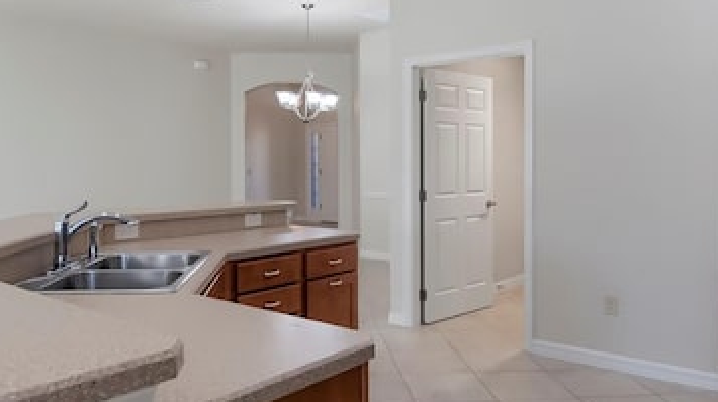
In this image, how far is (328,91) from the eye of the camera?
899 cm

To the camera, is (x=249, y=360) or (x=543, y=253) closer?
(x=249, y=360)

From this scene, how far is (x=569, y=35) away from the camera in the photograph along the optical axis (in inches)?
153

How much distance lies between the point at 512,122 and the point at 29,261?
15.9 ft

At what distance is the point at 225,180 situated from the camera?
8.83 metres

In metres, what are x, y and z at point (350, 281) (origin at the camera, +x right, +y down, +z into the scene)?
(-0.05, 0.46, 3.64)

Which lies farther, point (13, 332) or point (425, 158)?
point (425, 158)

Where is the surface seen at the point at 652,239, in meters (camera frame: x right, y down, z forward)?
(1.63, 0.21, 3.64)

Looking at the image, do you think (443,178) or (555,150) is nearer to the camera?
(555,150)

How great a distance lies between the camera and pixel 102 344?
2.57ft

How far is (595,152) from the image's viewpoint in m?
3.81

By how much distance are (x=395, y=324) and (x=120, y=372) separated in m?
4.25

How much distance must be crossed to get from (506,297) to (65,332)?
5327 mm

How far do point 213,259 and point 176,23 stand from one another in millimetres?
5221

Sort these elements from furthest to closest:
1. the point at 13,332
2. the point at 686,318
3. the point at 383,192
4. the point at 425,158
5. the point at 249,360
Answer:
the point at 383,192
the point at 425,158
the point at 686,318
the point at 249,360
the point at 13,332

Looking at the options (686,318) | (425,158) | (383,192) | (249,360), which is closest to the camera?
(249,360)

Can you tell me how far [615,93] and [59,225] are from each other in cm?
301

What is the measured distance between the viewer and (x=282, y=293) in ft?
10.3

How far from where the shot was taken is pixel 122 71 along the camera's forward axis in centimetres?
780

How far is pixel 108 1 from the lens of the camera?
6.16 metres

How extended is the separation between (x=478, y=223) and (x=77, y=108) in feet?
16.1

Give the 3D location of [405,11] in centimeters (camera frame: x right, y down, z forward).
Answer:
(33, -138, 465)

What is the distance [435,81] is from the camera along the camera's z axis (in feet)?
15.7
